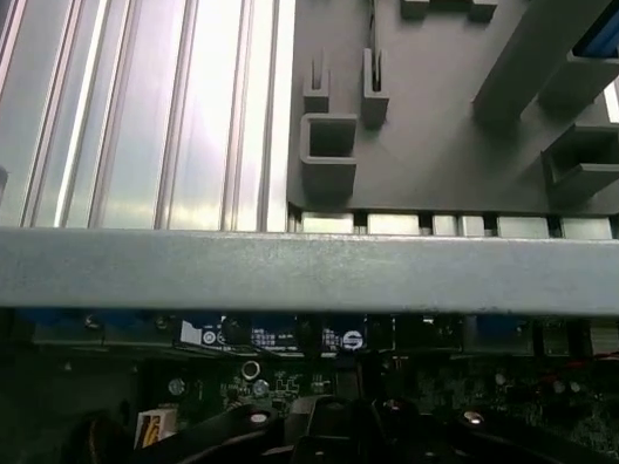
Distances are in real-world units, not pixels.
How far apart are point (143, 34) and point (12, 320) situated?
10.01 inches

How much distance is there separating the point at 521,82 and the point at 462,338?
18.6 centimetres

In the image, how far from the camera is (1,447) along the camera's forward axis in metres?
0.14

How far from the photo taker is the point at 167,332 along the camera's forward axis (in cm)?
13.5

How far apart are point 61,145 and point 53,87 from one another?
0.05 meters

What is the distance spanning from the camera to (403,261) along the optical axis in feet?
0.32

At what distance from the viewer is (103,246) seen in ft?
0.32

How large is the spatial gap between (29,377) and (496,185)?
0.834ft

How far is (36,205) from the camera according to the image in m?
0.29

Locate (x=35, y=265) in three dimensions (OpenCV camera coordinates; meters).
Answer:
(-0.057, 0.007, 0.098)

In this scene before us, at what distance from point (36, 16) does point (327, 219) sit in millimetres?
255

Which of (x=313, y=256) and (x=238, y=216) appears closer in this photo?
(x=313, y=256)

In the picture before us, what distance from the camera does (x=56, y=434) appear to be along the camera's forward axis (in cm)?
16.3

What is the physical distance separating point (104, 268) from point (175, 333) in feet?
0.14

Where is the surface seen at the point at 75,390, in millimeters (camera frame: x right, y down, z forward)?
(-86, 59, 174)

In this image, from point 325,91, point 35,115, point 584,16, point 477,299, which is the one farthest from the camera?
point 35,115

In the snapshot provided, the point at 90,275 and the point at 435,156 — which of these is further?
the point at 435,156

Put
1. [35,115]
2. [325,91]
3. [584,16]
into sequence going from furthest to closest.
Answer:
1. [35,115]
2. [325,91]
3. [584,16]

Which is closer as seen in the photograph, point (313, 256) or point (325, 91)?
point (313, 256)

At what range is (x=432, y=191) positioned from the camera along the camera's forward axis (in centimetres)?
28.1

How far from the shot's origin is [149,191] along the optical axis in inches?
11.42

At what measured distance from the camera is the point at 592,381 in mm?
227

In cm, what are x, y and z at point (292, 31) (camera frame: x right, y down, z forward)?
(-1.2, -14.2, 32.5)
